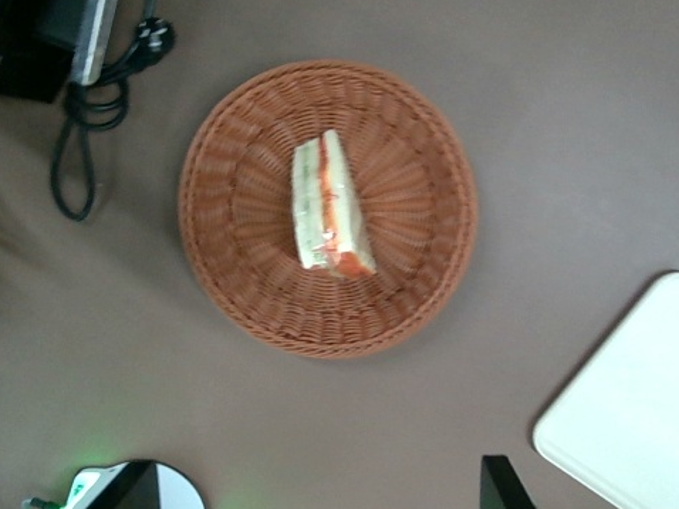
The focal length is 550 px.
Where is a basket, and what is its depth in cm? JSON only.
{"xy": [235, 290], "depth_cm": 57.8}
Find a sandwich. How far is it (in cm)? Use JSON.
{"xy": [328, 205], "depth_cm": 49.7}
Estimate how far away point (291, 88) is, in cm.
53.3
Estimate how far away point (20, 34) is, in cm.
48.1
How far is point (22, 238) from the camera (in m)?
0.61
